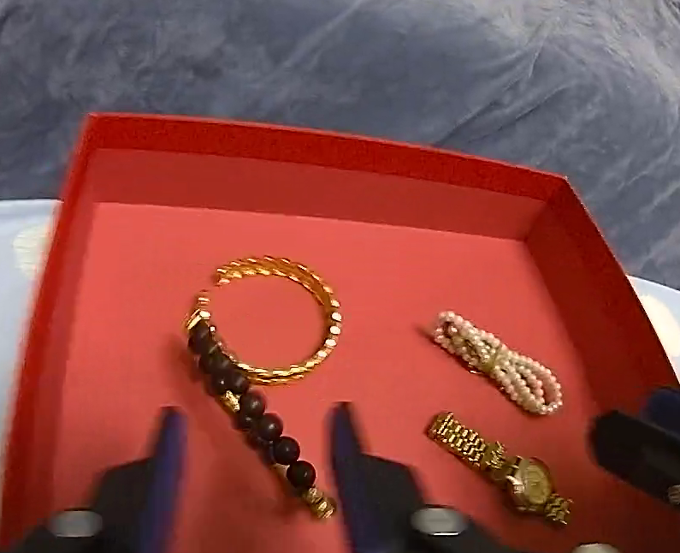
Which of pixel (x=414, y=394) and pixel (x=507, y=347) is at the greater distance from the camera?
pixel (x=507, y=347)
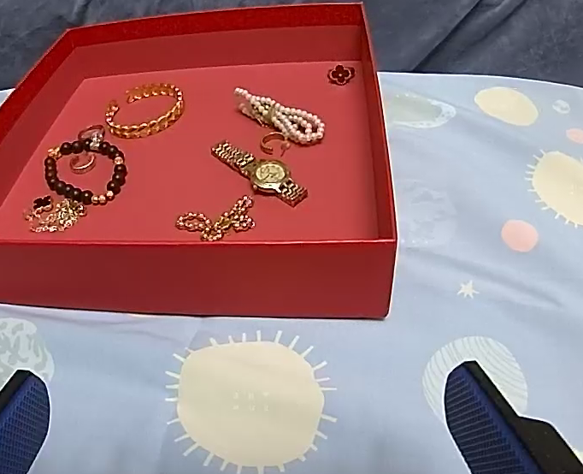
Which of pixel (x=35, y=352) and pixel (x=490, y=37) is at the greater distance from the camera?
pixel (x=490, y=37)
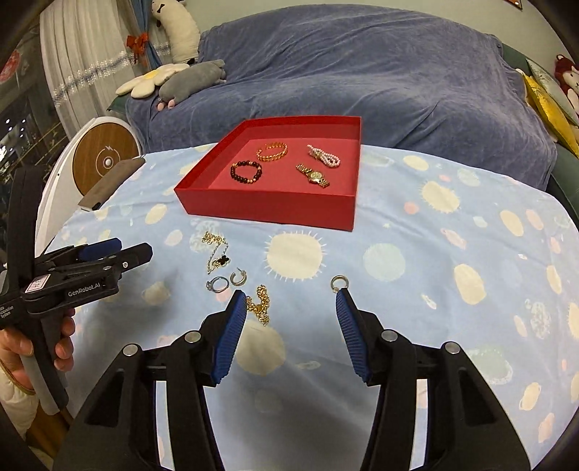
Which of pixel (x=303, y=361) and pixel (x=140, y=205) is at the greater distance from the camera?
pixel (x=140, y=205)
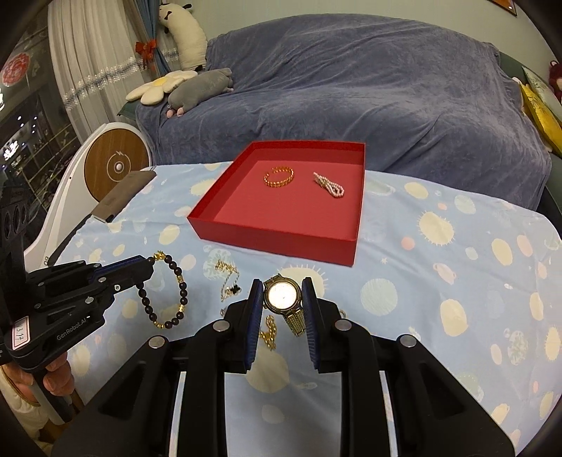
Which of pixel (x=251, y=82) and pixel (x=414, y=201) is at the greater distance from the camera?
pixel (x=251, y=82)
